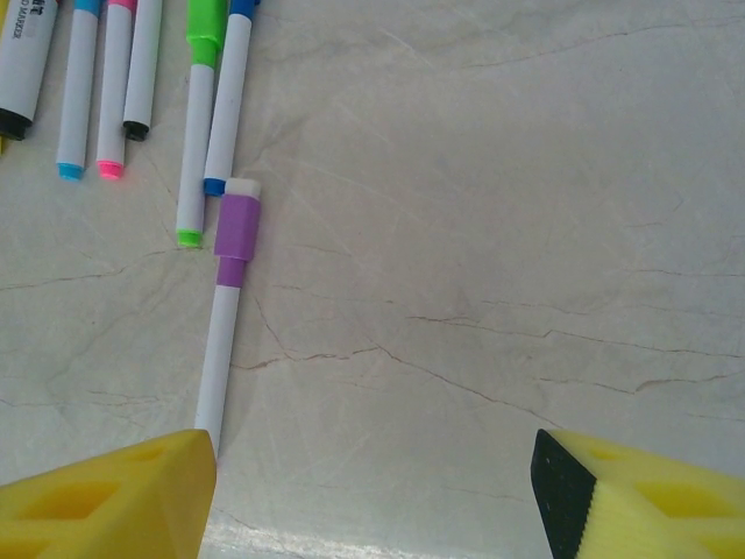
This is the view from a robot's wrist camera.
Which side of centre would the blue pen at pixel (218, 169) appear on in a copy of this photo wrongly mirrored left-to-right twice, left or right?
a: left b: right
=> a
In a selfie-style mirrored version of this photo, is the blue pen at pixel (218, 169) on the right side?
a: yes b: no
=> a
When laying out callouts, which side of the green pen at pixel (198, 136), right or left, is nearer the gripper?
a: right b: left
=> a
